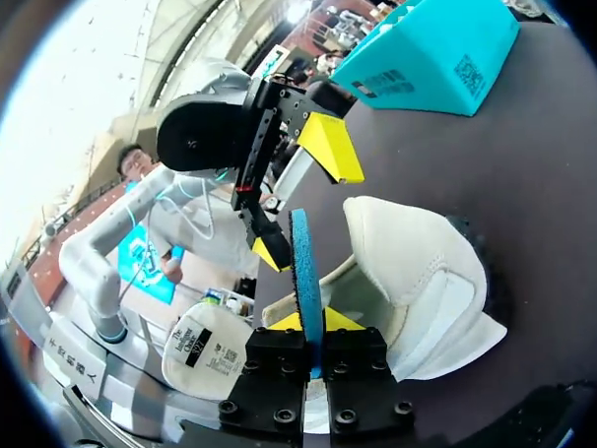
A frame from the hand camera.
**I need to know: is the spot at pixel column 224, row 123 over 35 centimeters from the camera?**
No.

